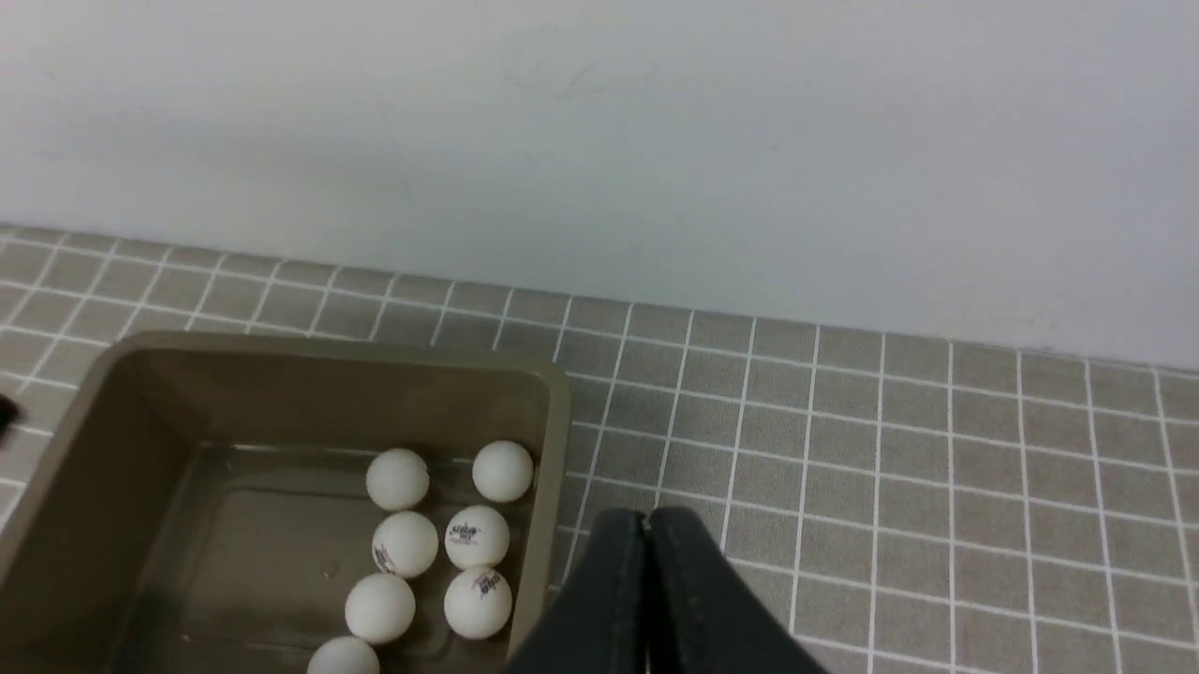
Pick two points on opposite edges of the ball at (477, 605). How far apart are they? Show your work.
Actual size ≈ 4.0 cm
Edges: (477, 567), (477, 638)
Size in pixels = 638 - 567 = 71 px
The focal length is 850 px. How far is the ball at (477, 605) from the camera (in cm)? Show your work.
Distance = focal length * actual size / size in pixels = 850 * 4.0 / 71 = 47.9 cm
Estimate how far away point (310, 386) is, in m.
0.538
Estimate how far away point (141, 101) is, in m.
0.550
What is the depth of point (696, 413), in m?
0.615
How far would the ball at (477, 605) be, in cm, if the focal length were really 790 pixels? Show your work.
Distance = focal length * actual size / size in pixels = 790 * 4.0 / 71 = 44.5 cm
